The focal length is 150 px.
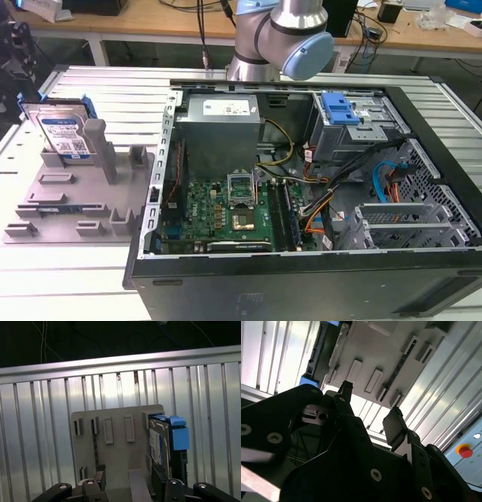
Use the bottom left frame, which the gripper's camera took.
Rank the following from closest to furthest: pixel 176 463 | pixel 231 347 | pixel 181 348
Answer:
pixel 176 463 < pixel 231 347 < pixel 181 348

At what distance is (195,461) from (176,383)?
0.606 feet

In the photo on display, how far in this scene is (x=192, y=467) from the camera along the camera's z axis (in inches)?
13.54

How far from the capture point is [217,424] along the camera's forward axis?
34.2cm

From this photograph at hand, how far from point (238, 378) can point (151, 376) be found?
19.8 centimetres

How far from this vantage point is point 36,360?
115.6 cm

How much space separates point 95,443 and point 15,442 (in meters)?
0.191

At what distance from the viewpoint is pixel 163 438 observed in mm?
209

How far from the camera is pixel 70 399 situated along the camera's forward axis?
0.342 meters

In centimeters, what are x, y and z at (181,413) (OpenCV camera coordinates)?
(14.1, 0.2, 34.2)

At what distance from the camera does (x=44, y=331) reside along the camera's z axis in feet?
3.774

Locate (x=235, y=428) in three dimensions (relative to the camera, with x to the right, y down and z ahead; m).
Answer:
(0.268, 0.037, 0.342)

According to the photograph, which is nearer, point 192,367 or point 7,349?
point 192,367

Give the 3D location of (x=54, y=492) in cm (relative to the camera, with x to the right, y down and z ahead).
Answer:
(-4.4, 5.3, 10.0)

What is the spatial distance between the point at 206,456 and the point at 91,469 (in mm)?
266

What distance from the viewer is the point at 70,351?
1152mm

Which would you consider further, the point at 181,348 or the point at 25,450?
the point at 181,348

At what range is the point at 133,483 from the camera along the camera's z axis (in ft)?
0.911

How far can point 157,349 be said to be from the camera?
1.137 meters

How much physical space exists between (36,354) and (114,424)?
1.149 meters

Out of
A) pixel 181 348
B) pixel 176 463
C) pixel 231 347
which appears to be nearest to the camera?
pixel 176 463

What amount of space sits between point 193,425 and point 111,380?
21.7 centimetres

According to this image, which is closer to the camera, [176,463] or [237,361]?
[176,463]
